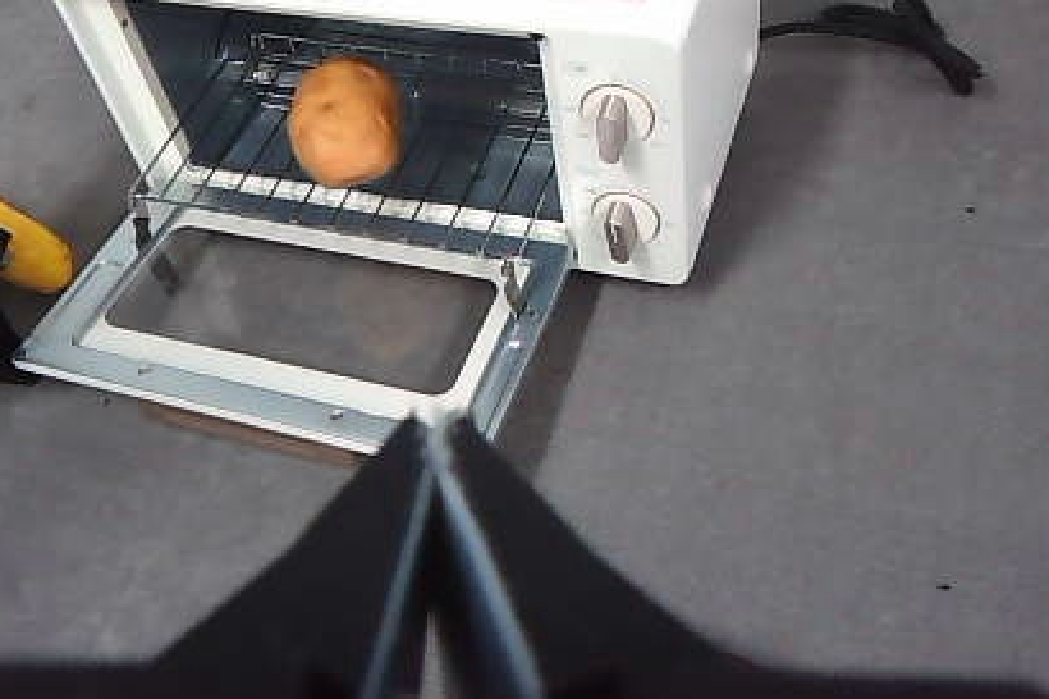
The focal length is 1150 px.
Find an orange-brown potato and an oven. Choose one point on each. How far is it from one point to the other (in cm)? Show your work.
Orange-brown potato: pixel (349, 101), depth ≈ 63.2 cm
Oven: pixel (559, 29), depth ≈ 54.3 cm
Difference in the image plane ≈ 10.9 cm
Depth difference = 63.2 − 54.3 = 8.9 cm
Distance = √(difference in the image plane² + depth difference²) = √(10.9² + 8.9²) = 14.1 cm
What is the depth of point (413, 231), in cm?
70.5
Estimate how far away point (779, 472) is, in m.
0.595
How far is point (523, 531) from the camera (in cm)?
10.0
